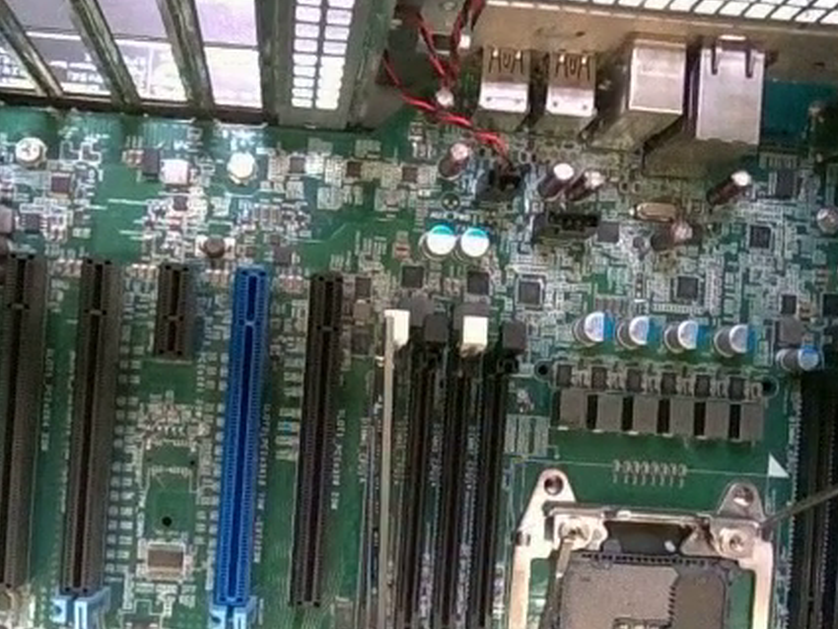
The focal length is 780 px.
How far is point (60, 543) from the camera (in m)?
0.214
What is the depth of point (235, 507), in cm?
20.7
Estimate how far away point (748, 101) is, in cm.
19.2
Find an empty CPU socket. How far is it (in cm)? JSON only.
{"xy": [641, 626], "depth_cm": 21.9}
